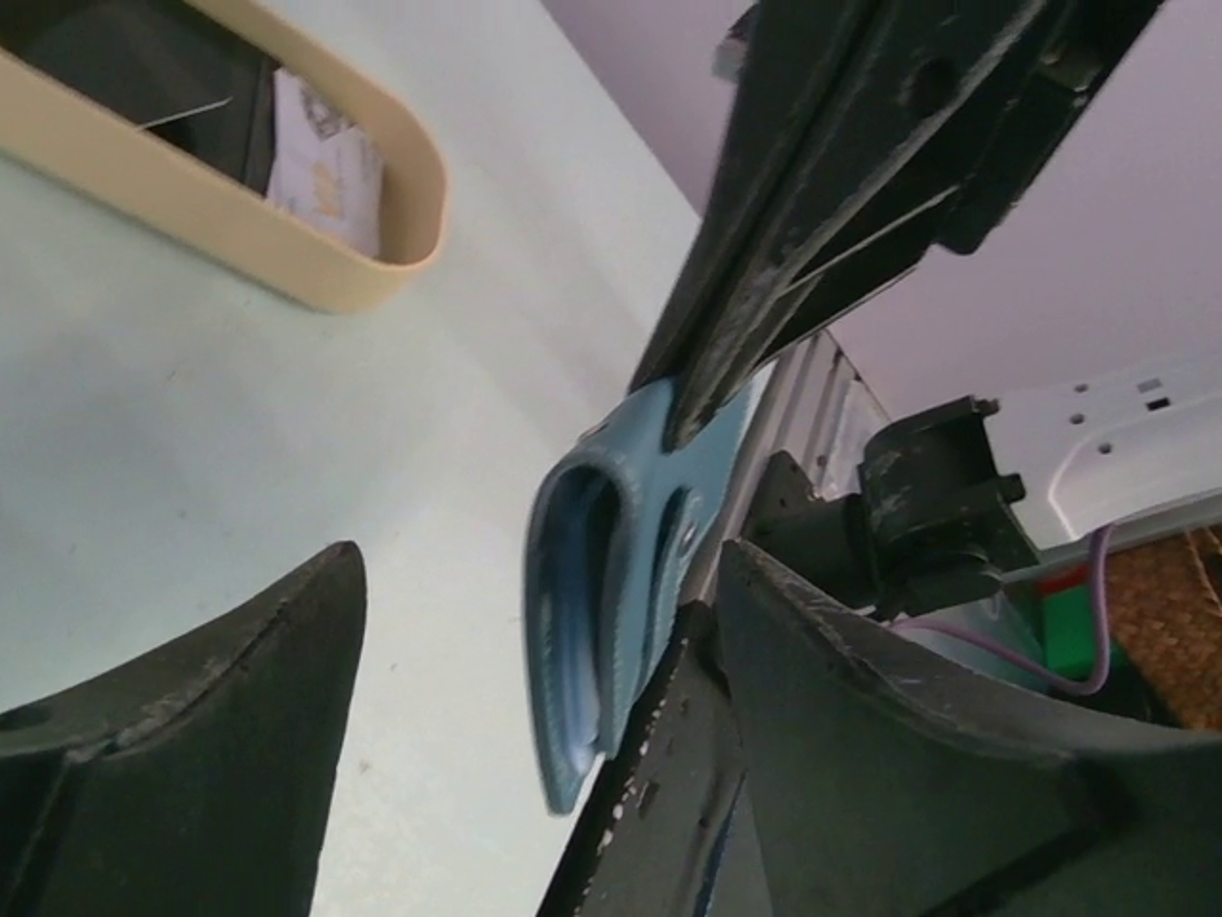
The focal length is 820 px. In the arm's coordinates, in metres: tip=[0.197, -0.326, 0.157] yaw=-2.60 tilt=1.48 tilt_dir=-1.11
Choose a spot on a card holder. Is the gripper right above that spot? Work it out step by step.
Card holder: at (113, 90)
Going straight down, the gripper lands at: (539, 559)
Error right in the image ≈ -0.089 m
Error up in the image ≈ 0.190 m
Image right, in the arm's axes = (cos(yaw), sin(yaw)) = (cos(-2.60), sin(-2.60)) = (-0.857, -0.516)
Image up, in the arm's axes = (-sin(yaw), cos(yaw)) = (0.516, -0.857)
Move = error right × image right + error up × image up = -0.089 × (-0.857, -0.516) + 0.190 × (0.516, -0.857) = (0.174, -0.117) m
Target = tip + move = (0.197, -0.326) + (0.174, -0.117) = (0.371, -0.443) m
Distance to move = √(0.174² + (-0.117)²) = 0.210 m
Lined up (within 0.02 m)? 0.210 ≥ 0.02, so no
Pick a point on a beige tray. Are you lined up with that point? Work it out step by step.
Beige tray: at (6, 104)
Going straight down, the gripper lands at: (539, 559)
Error right in the image ≈ -0.113 m
Error up in the image ≈ 0.164 m
Image right, in the arm's axes = (cos(yaw), sin(yaw)) = (cos(-2.60), sin(-2.60)) = (-0.857, -0.516)
Image up, in the arm's axes = (-sin(yaw), cos(yaw)) = (0.516, -0.857)
Move = error right × image right + error up × image up = -0.113 × (-0.857, -0.516) + 0.164 × (0.516, -0.857) = (0.181, -0.082) m
Target = tip + move = (0.197, -0.326) + (0.181, -0.082) = (0.378, -0.408) m
Distance to move = √(0.181² + (-0.082)²) = 0.199 m
Lined up (within 0.02 m)? 0.199 ≥ 0.02, so no
